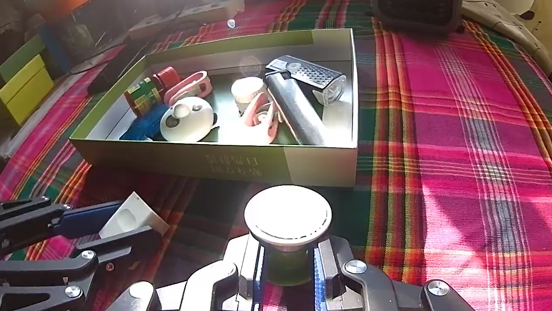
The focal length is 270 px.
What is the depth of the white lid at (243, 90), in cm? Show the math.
Actual span: about 2.8 cm
Endpoints: (233, 99), (259, 77)
Span in pixels = sqrt((259 - 233)^2 + (99 - 77)^2) = 34 px
Depth = focal length * actual span / span in pixels = 270 * 2.8 / 34 = 22.2 cm
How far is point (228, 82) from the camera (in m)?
0.255
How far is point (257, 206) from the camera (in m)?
0.107
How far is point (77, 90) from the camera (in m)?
0.369
